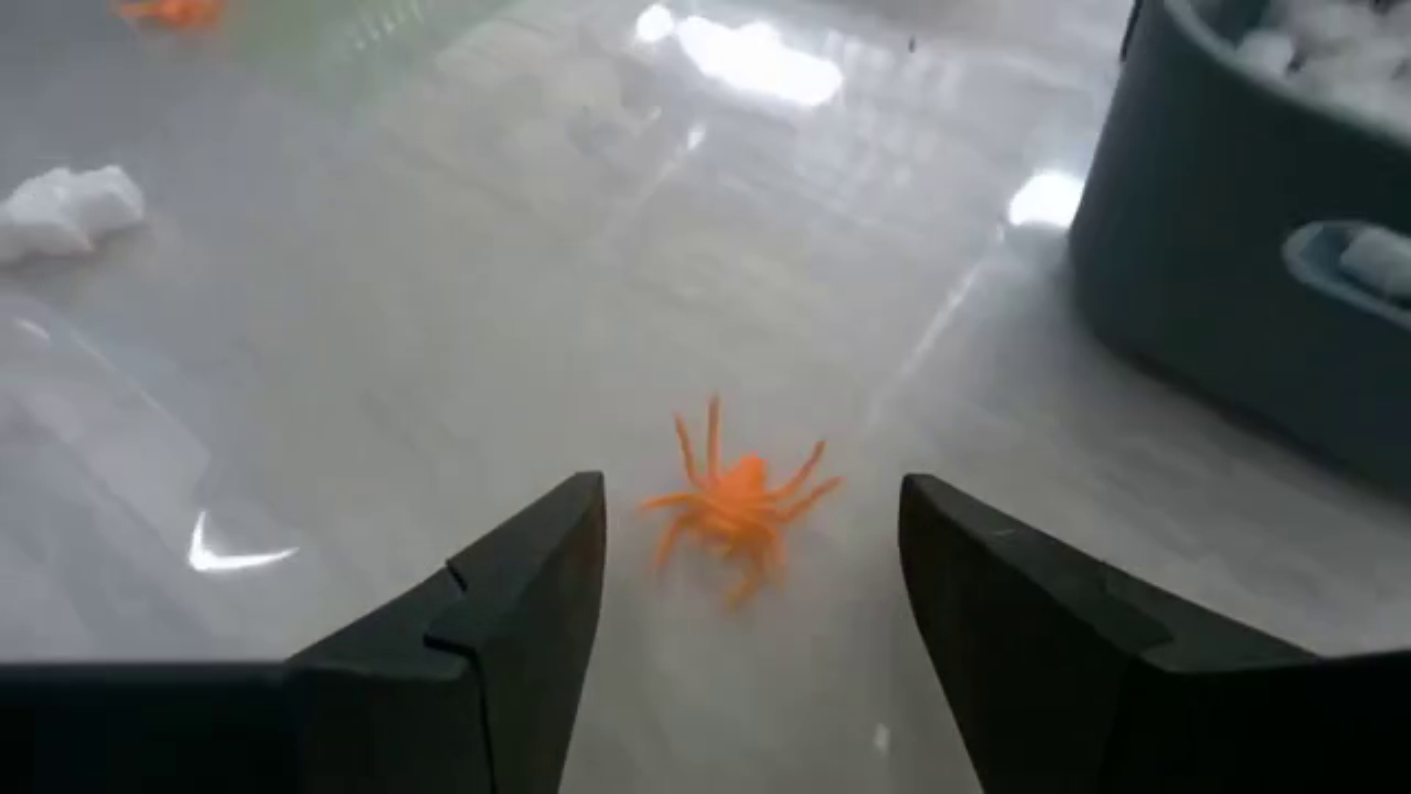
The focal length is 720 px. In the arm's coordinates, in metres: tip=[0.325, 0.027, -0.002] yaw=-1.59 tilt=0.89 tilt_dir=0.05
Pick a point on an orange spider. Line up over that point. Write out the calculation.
Orange spider: at (728, 499)
Going straight down, the gripper lands at: (770, 549)
Gap right in the picture ≈ -0.007 m
Gap up in the picture ≈ 0.009 m
Picture right, in the arm's axes = (cos(yaw), sin(yaw)) = (cos(-1.59), sin(-1.59)) = (-0.019, -1.000)
Picture up, in the arm's axes = (-sin(yaw), cos(yaw)) = (1.000, -0.019)
Move = gap right × picture right + gap up × picture up = -0.007 × (-0.019, -1.000) + 0.009 × (1.000, -0.019) = (0.009, 0.007) m
New position = tip + move = (0.325, 0.027) + (0.009, 0.007) = (0.334, 0.034) m
Length of the move = √(0.009² + 0.007²) = 0.011 m
Lined up before moving (within 0.02 m)? 0.011 < 0.02, so yes
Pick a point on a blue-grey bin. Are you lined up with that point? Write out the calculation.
Blue-grey bin: at (1268, 221)
Going straight down, the gripper lands at: (770, 549)
Gap right in the picture ≈ 0.066 m
Gap up in the picture ≈ 0.027 m
Picture right, in the arm's axes = (cos(yaw), sin(yaw)) = (cos(-1.59), sin(-1.59)) = (-0.019, -1.000)
Picture up, in the arm's axes = (-sin(yaw), cos(yaw)) = (1.000, -0.019)
Move = gap right × picture right + gap up × picture up = 0.066 × (-0.019, -1.000) + 0.027 × (1.000, -0.019) = (0.026, -0.067) m
New position = tip + move = (0.325, 0.027) + (0.026, -0.067) = (0.351, -0.040) m
Length of the move = √(0.026² + (-0.067)²) = 0.072 m
Lined up (within 0.02 m)? 0.072 ≥ 0.02, so no
